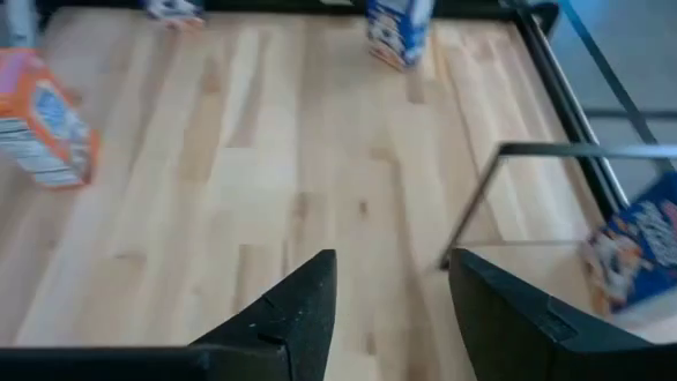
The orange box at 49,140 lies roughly 399mm from the fingertips.
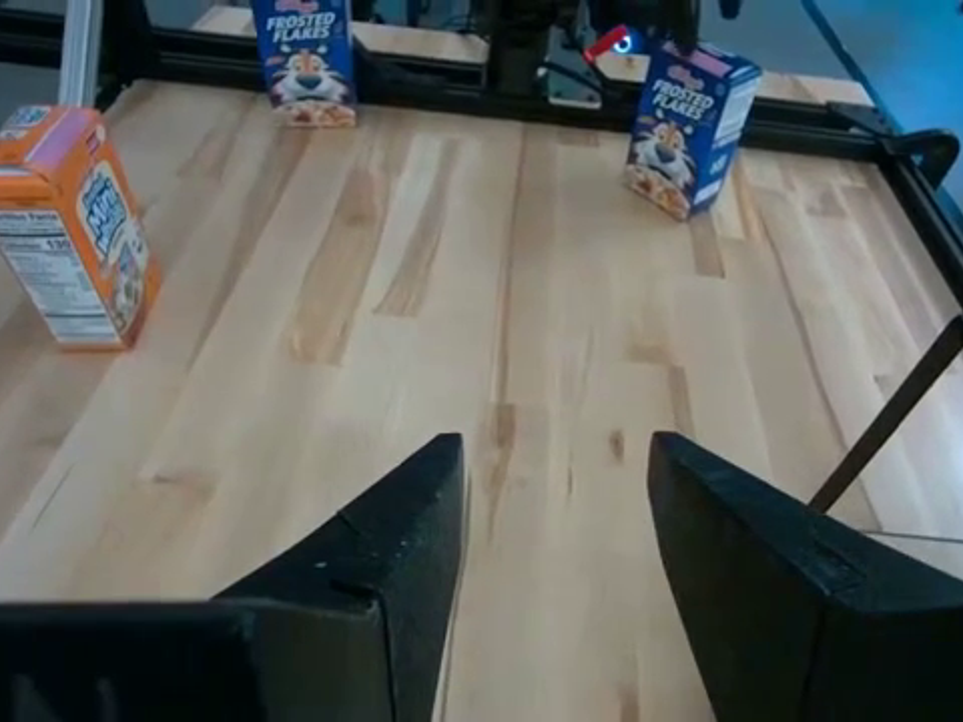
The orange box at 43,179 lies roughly 325mm from the fingertips.
